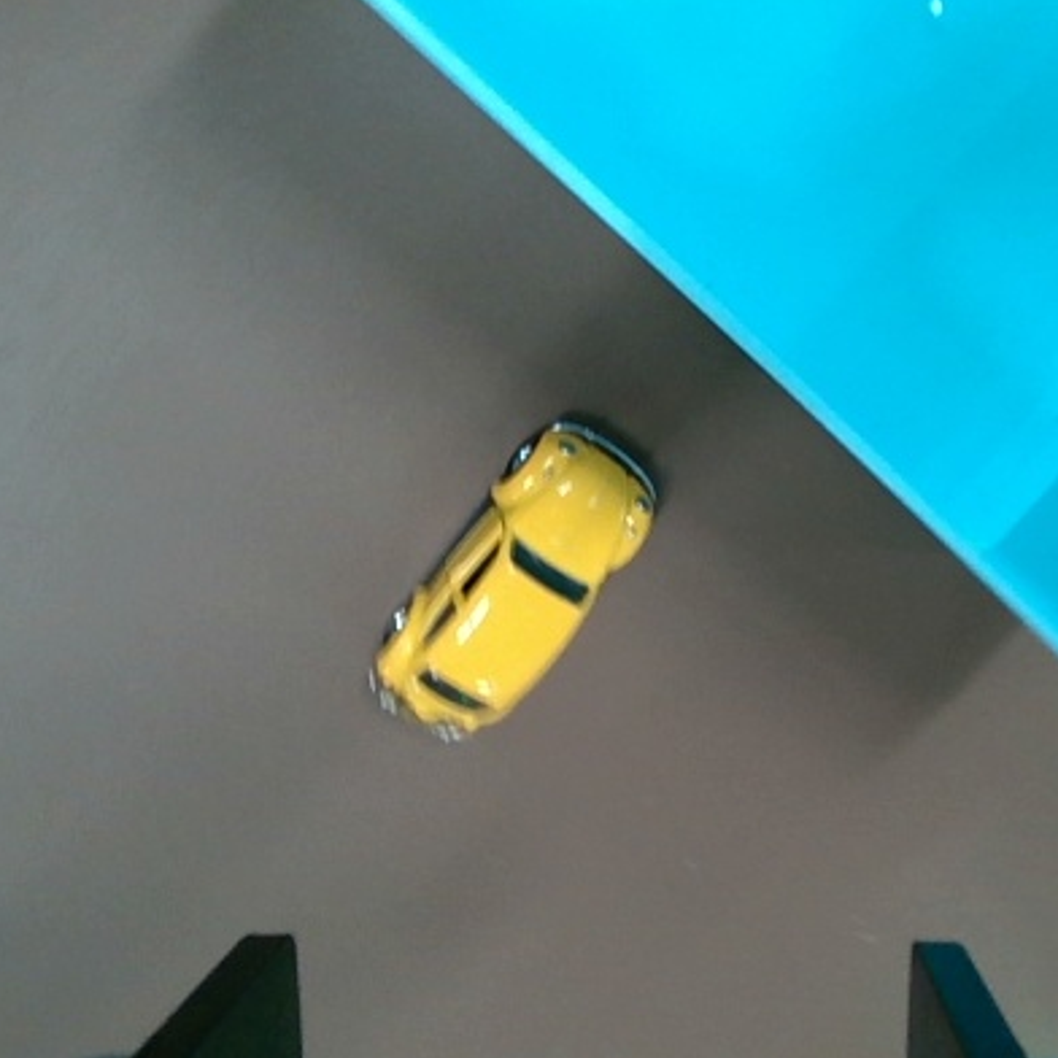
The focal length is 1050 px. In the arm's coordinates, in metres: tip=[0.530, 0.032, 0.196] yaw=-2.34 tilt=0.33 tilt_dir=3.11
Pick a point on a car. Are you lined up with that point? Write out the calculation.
Car: pixel (519, 576)
Going straight down, the gripper lands at: (514, 587)
Error right in the image ≈ 0.001 m
Error up in the image ≈ 0.003 m
Image right, in the arm's axes = (cos(yaw), sin(yaw)) = (cos(-2.34), sin(-2.34)) = (-0.696, -0.718)
Image up, in the arm's axes = (-sin(yaw), cos(yaw)) = (0.718, -0.696)
Move = error right * image right + error up * image up = 0.001 * (-0.696, -0.718) + 0.003 * (0.718, -0.696) = (0.001, -0.003) m
Goal = tip + move = (0.530, 0.032) + (0.001, -0.003) = (0.531, 0.029) m
Length of the move = sqrt(0.001^2 + (-0.003)^2) = 0.003 m
Lined up (within 0.02 m)? 0.003 < 0.02, so yes
